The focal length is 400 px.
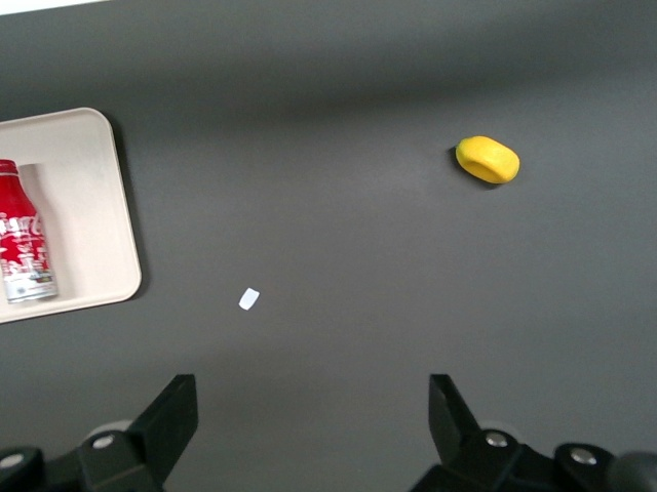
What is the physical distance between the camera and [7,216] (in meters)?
0.507

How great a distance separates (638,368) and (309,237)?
50.6cm

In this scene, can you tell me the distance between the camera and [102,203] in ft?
1.789

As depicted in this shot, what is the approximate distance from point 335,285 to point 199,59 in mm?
365

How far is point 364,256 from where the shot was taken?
55.2 cm

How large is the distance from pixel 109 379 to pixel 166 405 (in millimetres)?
523

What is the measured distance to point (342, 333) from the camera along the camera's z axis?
55.4 centimetres

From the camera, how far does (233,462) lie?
1.808ft

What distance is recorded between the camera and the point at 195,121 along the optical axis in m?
0.546

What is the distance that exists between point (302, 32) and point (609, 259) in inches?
21.27

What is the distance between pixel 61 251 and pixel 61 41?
29.0 centimetres

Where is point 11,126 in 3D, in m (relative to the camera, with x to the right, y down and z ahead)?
(-0.442, -0.165, 0.539)

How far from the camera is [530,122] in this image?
554 mm

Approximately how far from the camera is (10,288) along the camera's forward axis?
51.5cm

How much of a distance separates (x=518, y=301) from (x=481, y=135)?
0.240m

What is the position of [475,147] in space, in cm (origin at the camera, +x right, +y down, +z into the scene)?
(18.7, -13.1, 51.7)

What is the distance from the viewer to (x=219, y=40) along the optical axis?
54.5 cm

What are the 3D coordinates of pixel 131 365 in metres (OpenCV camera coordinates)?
(-0.281, 0.166, 0.548)
